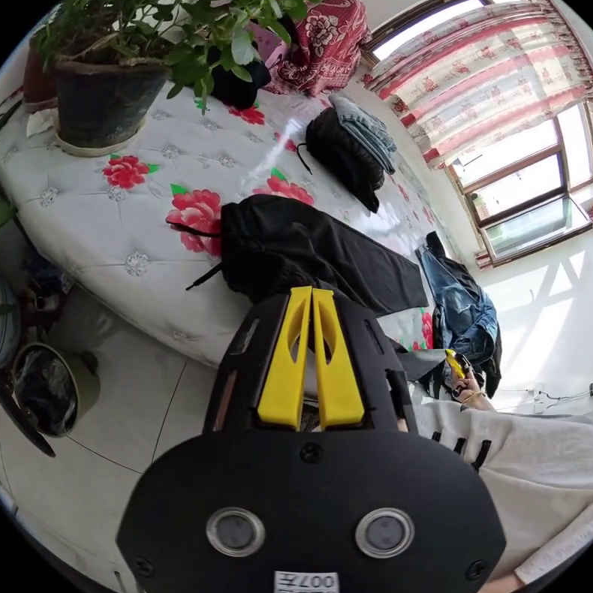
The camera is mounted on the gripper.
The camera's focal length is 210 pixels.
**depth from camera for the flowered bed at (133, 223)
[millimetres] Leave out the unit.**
258

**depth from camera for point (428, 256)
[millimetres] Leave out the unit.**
1143

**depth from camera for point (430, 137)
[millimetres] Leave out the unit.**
1417

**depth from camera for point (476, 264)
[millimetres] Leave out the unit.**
2407

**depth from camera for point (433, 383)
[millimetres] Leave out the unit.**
755

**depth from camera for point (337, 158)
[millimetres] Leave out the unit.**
601

